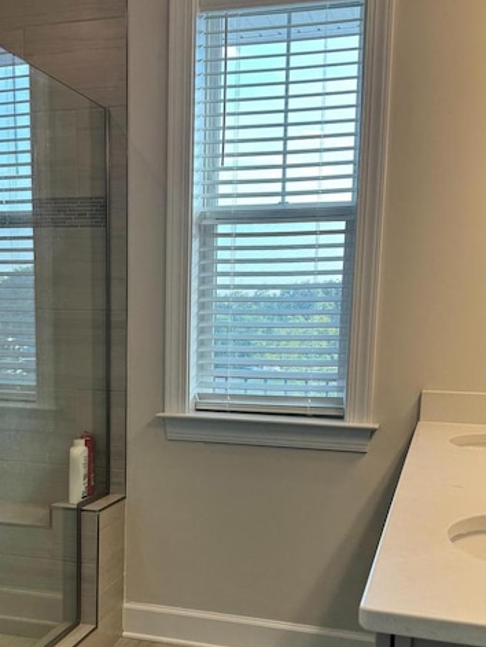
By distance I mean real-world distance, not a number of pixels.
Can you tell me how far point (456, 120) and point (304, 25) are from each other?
1.91ft

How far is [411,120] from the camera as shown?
258 cm

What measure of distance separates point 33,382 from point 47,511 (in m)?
0.45

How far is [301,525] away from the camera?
2.69 meters

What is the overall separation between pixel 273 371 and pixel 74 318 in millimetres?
714

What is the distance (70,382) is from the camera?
2716 mm

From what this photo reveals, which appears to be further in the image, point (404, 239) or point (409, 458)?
point (404, 239)

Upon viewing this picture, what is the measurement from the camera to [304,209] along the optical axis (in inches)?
106

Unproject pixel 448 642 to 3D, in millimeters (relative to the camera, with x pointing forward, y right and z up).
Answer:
(933, 248, -383)

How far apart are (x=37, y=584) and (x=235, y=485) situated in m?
0.76

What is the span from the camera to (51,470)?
2639 millimetres

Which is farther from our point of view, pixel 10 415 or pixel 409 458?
pixel 10 415

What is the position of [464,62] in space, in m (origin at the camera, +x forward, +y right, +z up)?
(2.54, 0.65, 0.76)

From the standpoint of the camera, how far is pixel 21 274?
2.52 m

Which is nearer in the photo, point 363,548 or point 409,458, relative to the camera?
point 409,458

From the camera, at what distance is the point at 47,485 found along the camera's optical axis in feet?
8.57

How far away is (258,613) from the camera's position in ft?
8.94

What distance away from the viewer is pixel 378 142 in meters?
2.59

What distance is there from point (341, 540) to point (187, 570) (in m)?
0.57

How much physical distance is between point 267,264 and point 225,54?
700mm

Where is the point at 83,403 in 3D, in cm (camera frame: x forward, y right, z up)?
(278, -57, -28)
